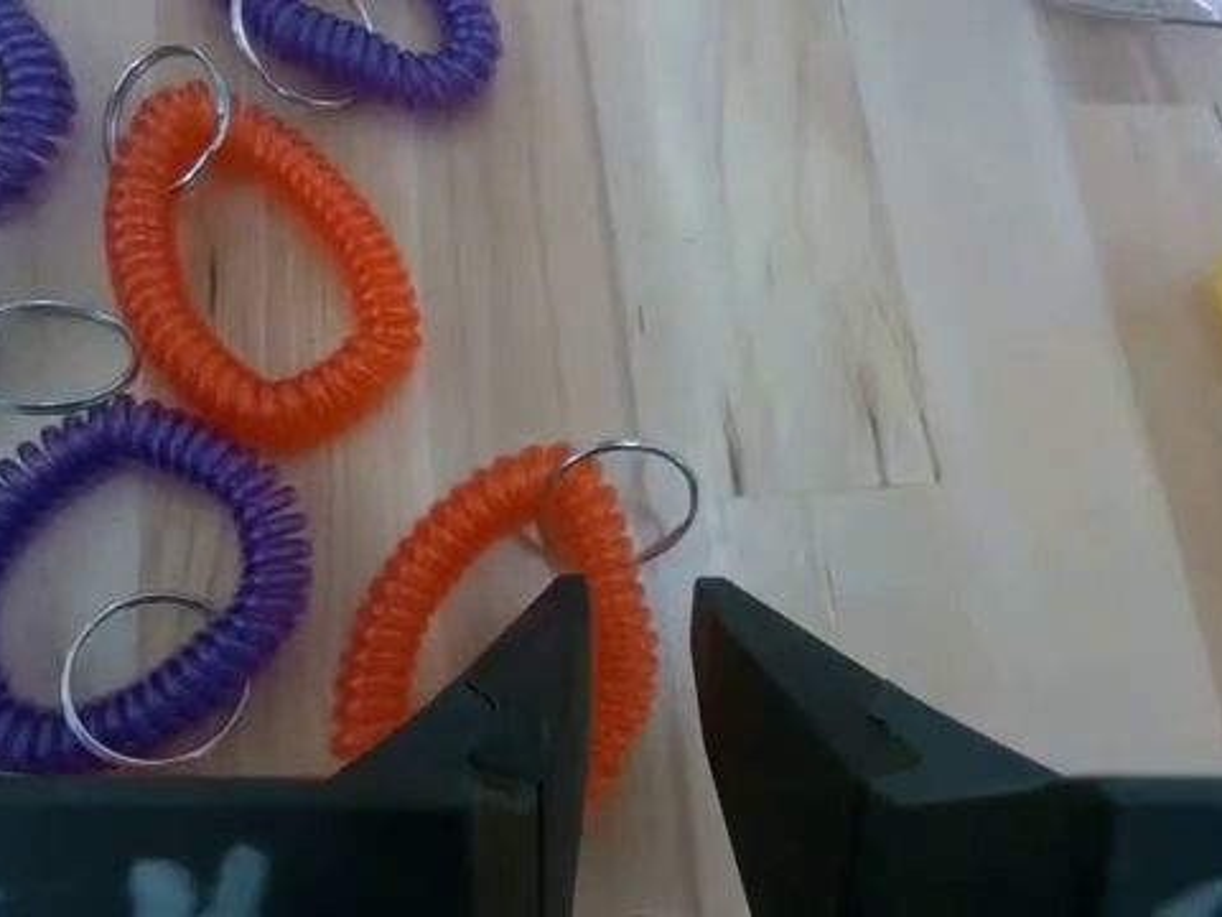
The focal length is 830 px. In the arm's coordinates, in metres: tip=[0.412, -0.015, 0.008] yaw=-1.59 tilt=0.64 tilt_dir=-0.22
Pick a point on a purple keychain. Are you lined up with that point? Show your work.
Purple keychain: at (103, 584)
Where the gripper would land if lowered straight down: (625, 611)
Error right in the picture ~ -0.075 m
Error up in the picture ~ 0.004 m
Picture right, in the arm's axes = (cos(yaw), sin(yaw)) = (cos(-1.59), sin(-1.59)) = (-0.019, -1.000)
Picture up, in the arm's axes = (-sin(yaw), cos(yaw)) = (1.000, -0.019)
Move = error right * picture right + error up * picture up = -0.075 * (-0.019, -1.000) + 0.004 * (1.000, -0.019) = (0.005, 0.075) m
Goal = tip + move = (0.412, -0.015) + (0.005, 0.075) = (0.417, 0.060) m
Length of the move = sqrt(0.005**2 + 0.075**2) = 0.075 m
Lined up (within 0.02 m)? 0.075 >= 0.02, so no
